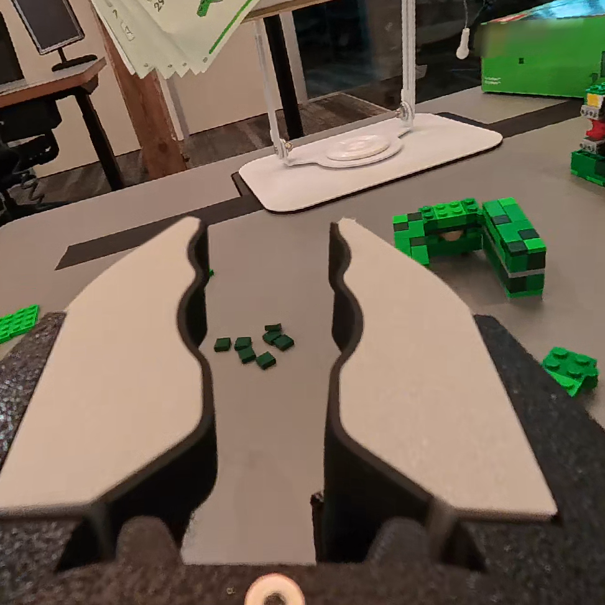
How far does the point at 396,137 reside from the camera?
493 millimetres

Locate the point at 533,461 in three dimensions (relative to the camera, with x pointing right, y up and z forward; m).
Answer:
(0.031, -0.021, 0.073)

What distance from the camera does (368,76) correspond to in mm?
3792

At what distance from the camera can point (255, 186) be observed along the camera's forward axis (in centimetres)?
47.3

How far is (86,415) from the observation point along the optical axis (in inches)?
2.89

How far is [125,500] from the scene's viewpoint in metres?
0.065

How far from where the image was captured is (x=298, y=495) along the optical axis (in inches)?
7.67

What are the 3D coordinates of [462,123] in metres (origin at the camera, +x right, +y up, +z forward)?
(0.165, 0.190, 0.520)

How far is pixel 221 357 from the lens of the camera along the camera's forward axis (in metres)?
0.272

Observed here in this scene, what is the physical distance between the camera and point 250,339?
0.899 ft

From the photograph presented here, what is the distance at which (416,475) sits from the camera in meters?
0.070
